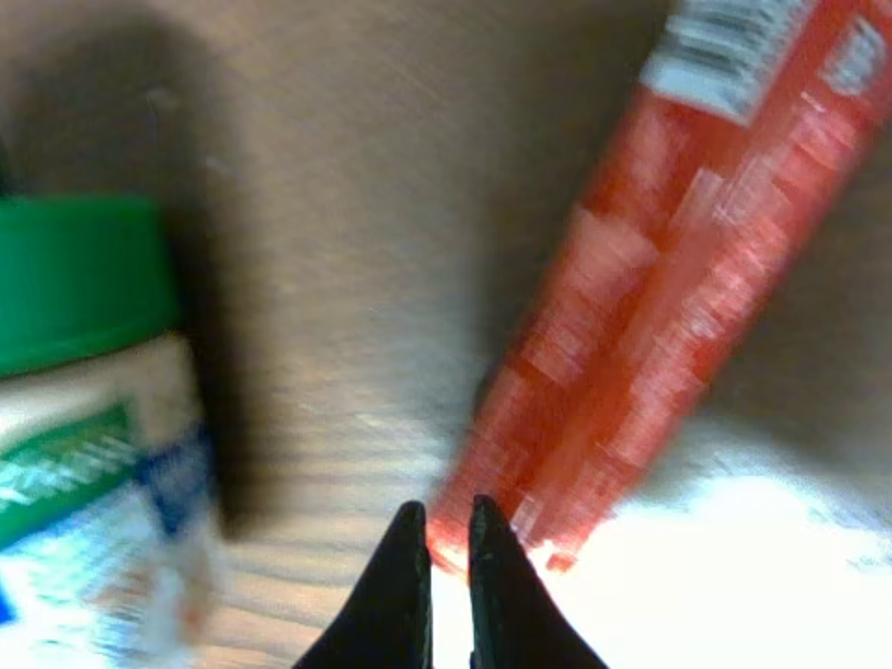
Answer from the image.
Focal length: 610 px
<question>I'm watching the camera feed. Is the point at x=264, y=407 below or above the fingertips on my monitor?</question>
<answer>In the shot, the point at x=264, y=407 is above the fingertips.</answer>
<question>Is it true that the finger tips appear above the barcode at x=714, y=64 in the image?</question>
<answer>No.</answer>
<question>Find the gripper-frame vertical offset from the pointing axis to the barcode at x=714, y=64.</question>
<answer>You'd move 7.0cm up.</answer>
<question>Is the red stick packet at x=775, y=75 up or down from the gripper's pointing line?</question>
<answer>Shift up.</answer>
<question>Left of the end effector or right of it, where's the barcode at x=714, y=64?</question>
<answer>I'd say right.</answer>
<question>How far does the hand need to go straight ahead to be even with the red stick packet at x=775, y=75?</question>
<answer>0.7cm or so.</answer>
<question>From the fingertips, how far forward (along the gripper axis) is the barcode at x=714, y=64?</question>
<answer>Still 1.1cm.</answer>
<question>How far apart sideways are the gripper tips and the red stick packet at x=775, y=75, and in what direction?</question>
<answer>About 4.1cm to the right, I think.</answer>
